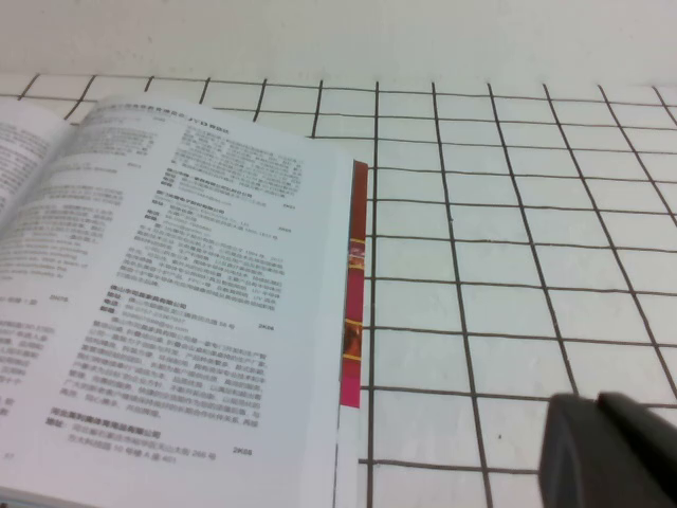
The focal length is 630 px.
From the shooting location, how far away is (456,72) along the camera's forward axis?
572 millimetres

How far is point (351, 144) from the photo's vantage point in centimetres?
49.3

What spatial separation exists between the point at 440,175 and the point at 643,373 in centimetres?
19.8

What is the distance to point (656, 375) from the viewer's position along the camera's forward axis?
321 millimetres

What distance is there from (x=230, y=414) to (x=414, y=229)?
17.8 centimetres

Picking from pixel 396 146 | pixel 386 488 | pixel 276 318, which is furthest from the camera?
pixel 396 146

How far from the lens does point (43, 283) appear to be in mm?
302

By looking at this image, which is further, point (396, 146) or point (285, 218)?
point (396, 146)

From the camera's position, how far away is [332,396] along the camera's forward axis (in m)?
0.289

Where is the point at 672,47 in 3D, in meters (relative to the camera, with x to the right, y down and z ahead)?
(0.295, -0.195, 0.555)

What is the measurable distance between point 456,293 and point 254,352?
4.89 inches

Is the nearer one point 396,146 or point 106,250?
point 106,250

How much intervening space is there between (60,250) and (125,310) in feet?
0.161

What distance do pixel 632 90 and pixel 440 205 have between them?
10.69 inches

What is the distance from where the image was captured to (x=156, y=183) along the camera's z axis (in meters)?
0.377

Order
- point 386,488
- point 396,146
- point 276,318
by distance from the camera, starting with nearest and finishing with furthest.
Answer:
point 386,488, point 276,318, point 396,146

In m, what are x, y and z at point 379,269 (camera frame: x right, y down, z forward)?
(0.027, -0.001, 0.374)

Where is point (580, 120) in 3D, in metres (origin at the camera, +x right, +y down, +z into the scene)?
(0.205, -0.125, 0.531)

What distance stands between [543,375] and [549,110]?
0.996 ft

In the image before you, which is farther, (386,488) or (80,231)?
(80,231)

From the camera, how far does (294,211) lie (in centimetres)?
39.9

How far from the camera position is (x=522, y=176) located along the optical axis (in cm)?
46.2

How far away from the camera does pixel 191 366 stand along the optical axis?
0.987 ft
